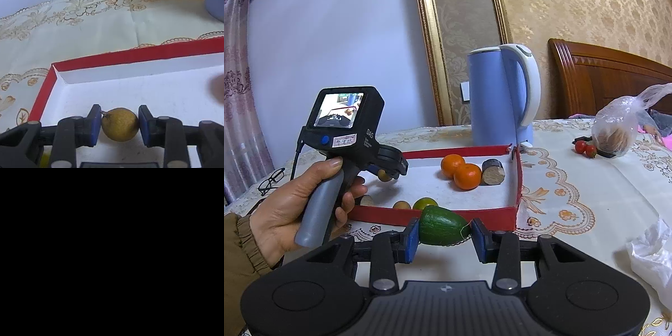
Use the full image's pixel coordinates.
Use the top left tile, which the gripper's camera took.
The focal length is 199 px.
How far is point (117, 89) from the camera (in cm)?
21.2
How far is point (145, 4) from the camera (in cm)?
35.9
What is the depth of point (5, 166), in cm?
5.4
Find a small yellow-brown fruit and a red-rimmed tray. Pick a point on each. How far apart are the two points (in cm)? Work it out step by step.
Small yellow-brown fruit: pixel (121, 124), depth: about 13.8 cm
Red-rimmed tray: pixel (152, 49), depth: about 20.3 cm
Offset in the image plane: about 6.6 cm
Depth offset = 20.3 - 13.8 = 6.5 cm
Total distance = sqrt(offset in the image plane^2 + depth offset^2) = sqrt(6.6^2 + 6.5^2) = 9.3 cm
